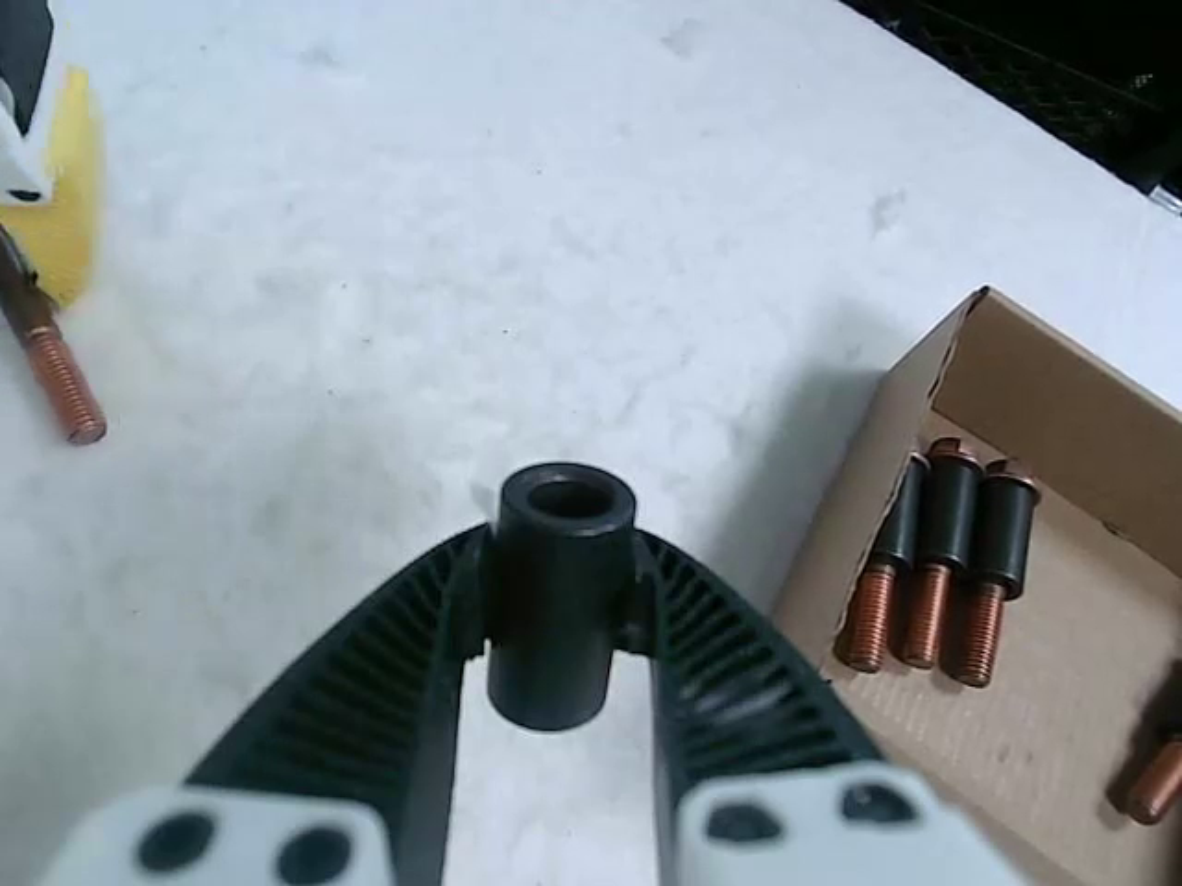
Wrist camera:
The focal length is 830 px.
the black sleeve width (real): 2.7 centimeters
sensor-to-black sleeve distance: 12.6 centimeters
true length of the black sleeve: 4.3 centimeters
